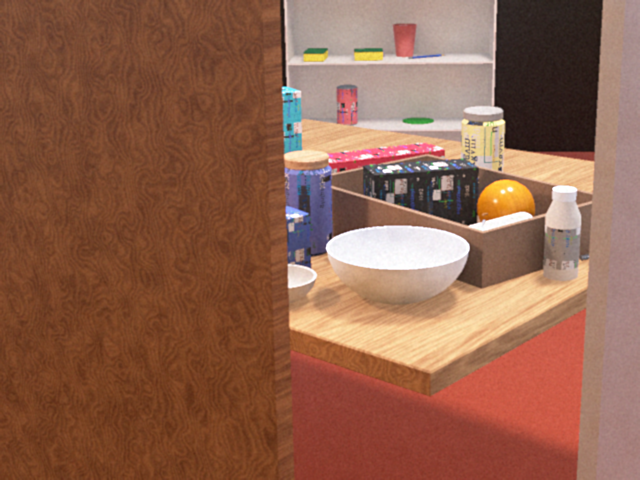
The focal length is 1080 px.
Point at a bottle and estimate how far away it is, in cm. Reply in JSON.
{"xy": [562, 236], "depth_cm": 139.8}
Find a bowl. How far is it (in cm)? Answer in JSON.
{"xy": [397, 254], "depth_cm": 144.2}
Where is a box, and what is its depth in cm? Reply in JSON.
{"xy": [427, 187], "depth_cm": 160.3}
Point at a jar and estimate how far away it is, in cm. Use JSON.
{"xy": [311, 193], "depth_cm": 150.1}
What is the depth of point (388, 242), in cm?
144.5
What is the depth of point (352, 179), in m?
1.710
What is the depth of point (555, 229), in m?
1.399
